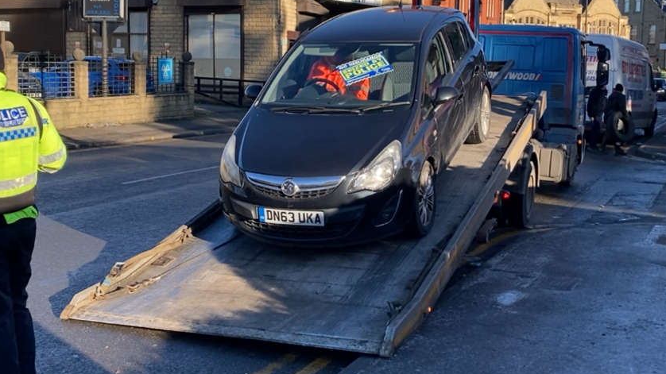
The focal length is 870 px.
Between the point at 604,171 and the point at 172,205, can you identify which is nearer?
the point at 172,205

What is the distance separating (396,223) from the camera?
267 inches

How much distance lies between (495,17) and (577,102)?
4566 cm

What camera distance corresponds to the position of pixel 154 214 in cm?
1036

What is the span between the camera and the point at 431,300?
6.17 meters

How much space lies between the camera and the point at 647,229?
1044 centimetres

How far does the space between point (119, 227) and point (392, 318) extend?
4.78 metres

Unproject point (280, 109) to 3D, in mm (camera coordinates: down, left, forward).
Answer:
(-675, 456, 7562)

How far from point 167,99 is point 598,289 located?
785 inches

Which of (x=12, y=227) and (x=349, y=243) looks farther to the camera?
(x=349, y=243)

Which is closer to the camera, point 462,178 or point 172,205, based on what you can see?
point 462,178

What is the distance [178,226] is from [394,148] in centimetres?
366

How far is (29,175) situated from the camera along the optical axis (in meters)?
4.48

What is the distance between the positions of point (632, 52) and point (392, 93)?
17.4 metres

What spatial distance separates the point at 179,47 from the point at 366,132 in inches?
1065

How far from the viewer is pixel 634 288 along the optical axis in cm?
744

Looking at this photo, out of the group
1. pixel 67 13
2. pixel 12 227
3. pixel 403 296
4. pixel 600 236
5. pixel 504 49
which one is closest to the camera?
pixel 12 227

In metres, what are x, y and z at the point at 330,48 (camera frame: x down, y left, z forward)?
(-1.32, 0.03, 8.16)

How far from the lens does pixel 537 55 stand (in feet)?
48.4

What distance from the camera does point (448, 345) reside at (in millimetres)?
5855

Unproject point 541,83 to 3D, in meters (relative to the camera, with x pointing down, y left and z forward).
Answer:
(-1.76, -3.54, 14.75)

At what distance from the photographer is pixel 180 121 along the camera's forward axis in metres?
25.2

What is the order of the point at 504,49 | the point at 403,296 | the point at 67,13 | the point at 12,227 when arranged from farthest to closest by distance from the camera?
the point at 67,13 > the point at 504,49 > the point at 403,296 > the point at 12,227
